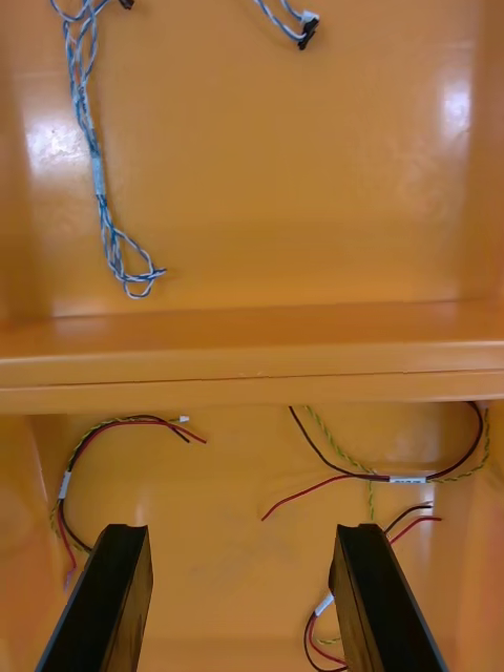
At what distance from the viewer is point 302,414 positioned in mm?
270

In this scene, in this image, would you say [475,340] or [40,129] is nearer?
[475,340]

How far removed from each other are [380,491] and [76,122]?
11.68 inches

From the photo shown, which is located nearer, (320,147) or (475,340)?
(475,340)

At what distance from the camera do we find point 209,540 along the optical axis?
0.30 metres

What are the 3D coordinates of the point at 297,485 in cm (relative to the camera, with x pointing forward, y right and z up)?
(28.4, 3.8, -10.3)

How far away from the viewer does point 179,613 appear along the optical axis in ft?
1.05

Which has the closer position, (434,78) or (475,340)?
(475,340)

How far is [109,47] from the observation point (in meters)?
0.21

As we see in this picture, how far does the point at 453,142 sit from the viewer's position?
0.724 feet

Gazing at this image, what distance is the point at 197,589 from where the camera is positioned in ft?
1.03

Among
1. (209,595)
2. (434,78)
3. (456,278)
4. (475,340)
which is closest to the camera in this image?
(475,340)

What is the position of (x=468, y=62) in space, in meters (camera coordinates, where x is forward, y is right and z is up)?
(0.210, 0.116, 0.140)

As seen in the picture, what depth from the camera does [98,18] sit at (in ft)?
0.69

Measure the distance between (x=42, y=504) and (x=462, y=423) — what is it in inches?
11.56

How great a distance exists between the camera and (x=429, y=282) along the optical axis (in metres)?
0.24

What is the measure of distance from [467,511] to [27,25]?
397mm

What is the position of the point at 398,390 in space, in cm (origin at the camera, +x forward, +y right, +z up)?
(19.5, 7.3, -2.6)

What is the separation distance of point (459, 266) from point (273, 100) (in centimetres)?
14.0

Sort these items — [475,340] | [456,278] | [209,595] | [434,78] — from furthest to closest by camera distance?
[209,595], [456,278], [434,78], [475,340]

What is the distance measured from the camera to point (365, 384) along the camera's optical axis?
0.20 meters

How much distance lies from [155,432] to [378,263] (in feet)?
0.58

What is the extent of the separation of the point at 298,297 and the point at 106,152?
0.14m
